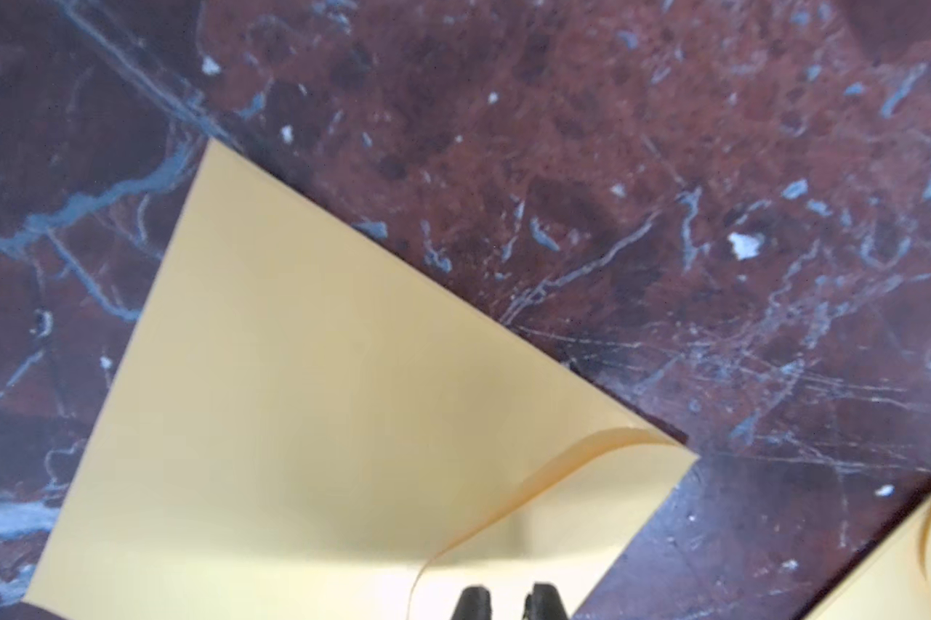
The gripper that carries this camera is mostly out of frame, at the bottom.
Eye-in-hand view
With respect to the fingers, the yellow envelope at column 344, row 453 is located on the left.
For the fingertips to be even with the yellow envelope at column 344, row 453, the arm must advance 0.019 m.
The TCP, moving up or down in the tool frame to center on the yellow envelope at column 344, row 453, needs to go 0.020 m up.
